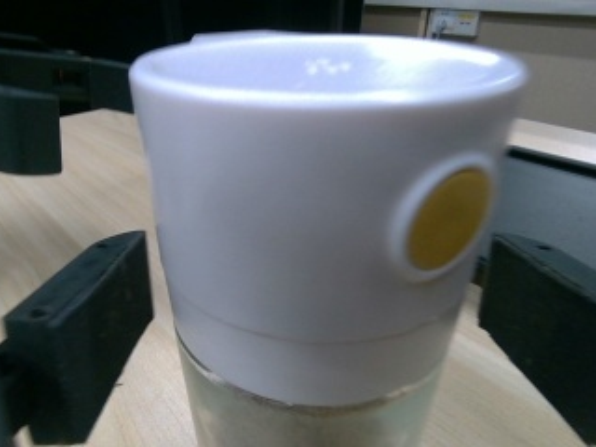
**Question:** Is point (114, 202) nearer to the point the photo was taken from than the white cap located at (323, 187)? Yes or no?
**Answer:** No.

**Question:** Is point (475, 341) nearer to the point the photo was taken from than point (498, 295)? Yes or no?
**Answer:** No.

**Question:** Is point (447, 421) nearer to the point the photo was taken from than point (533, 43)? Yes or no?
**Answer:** Yes.

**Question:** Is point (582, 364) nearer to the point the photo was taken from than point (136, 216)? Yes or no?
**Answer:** Yes.

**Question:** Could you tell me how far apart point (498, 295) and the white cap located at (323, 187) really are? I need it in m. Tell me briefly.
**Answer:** 0.060 m or so.

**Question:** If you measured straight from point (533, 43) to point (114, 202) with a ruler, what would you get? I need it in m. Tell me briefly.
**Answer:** ~1.299 m

